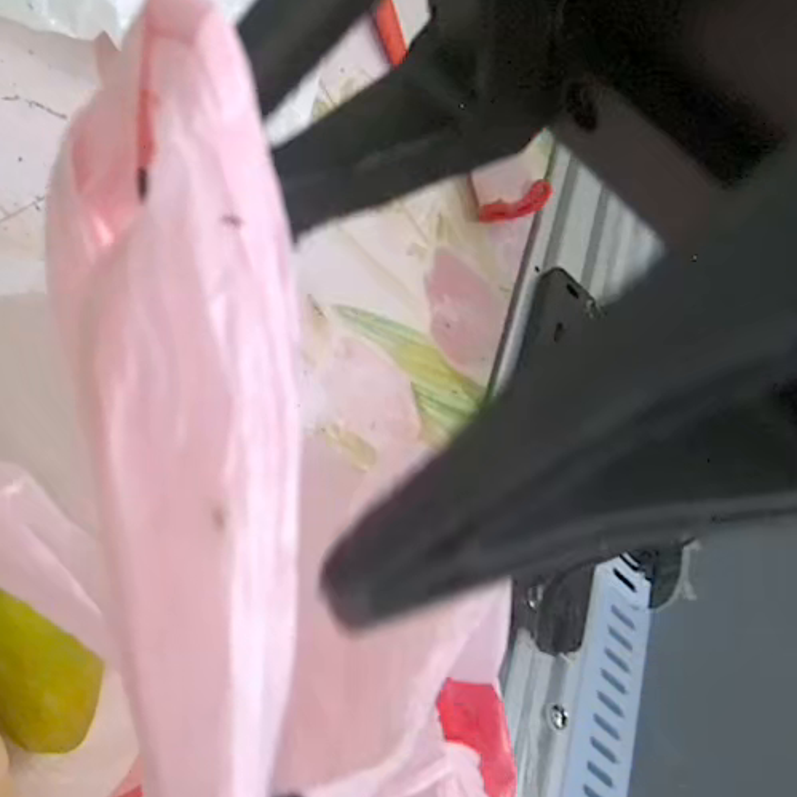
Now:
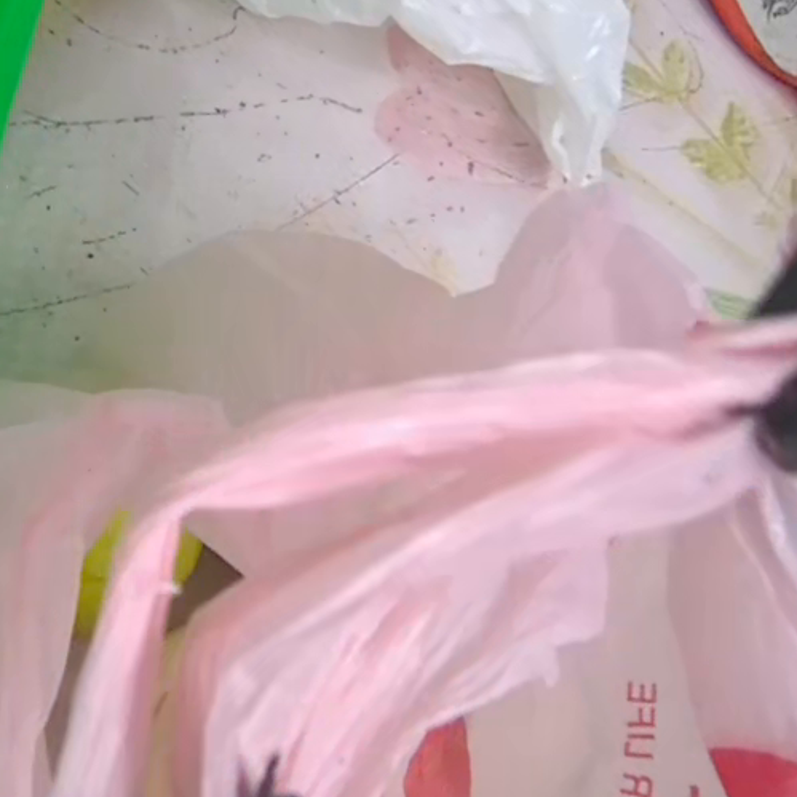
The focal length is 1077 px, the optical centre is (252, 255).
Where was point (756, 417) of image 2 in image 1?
moved
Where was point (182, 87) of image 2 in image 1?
out of view
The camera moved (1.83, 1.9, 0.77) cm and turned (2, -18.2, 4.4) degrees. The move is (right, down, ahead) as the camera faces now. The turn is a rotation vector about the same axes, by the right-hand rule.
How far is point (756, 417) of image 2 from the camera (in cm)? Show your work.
In image 1: it moved, so can't triangulate
Estimated depth ≈ 11.1 cm
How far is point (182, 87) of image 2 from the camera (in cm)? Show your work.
In image 1: out of view, so can't triangulate
Estimated depth ≈ 43.7 cm
